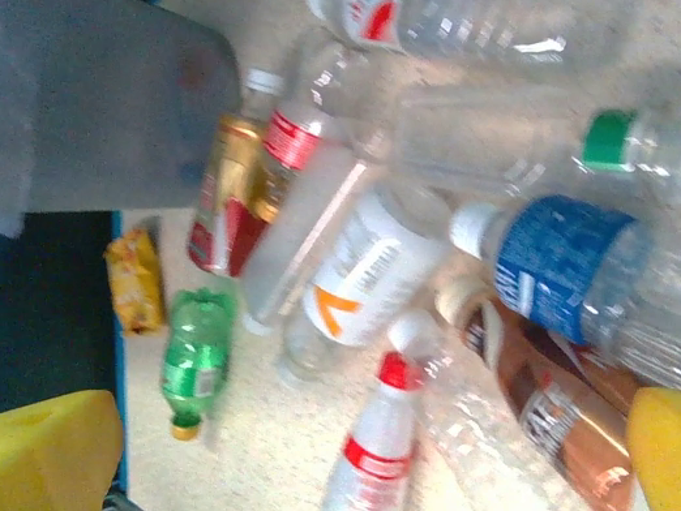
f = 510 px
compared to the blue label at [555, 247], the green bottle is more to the left in this shot.
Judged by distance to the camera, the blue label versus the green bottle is closer.
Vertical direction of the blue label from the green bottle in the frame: up
